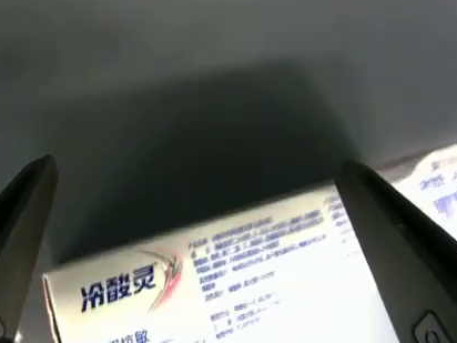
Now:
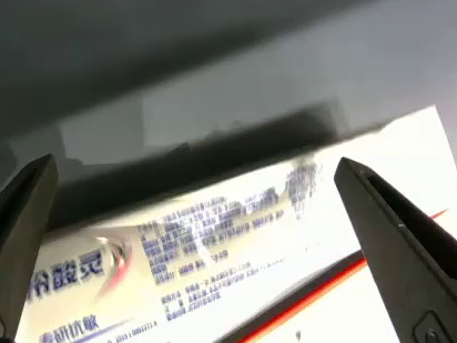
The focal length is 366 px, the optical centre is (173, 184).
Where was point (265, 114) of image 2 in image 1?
hidden
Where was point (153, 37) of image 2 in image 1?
[207, 191]
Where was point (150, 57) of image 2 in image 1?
[202, 210]
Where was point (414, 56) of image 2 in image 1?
out of view
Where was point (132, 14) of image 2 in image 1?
[189, 169]
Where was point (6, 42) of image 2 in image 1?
[66, 193]
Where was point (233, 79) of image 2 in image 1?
hidden
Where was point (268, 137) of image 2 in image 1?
hidden
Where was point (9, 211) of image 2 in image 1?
on the gripper
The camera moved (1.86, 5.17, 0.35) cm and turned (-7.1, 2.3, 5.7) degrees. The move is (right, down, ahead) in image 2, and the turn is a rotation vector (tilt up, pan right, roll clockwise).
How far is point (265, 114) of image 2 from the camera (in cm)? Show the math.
Match in image 1: hidden, so can't triangulate
Estimated depth ~ 19.8 cm
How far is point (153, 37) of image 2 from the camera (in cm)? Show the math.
Match in image 1: (207, 191)
Lens distortion: small
With the camera's turn undone = (207, 191) rotated by (7.1, -2.3, -5.7) degrees = (191, 143)
Disparity in y = 143 - 37 = 106 px
Pixels from centre = 143 - 184 = -41 px
Depth = (focal length * move down - pixels from centre * move ahead) / disparity = (366 * 5.17 - (-41) * 0.35) / 106 = (1892.22 - (-14.35)) / 106 = 1906.57 / 106 = 18.0 cm
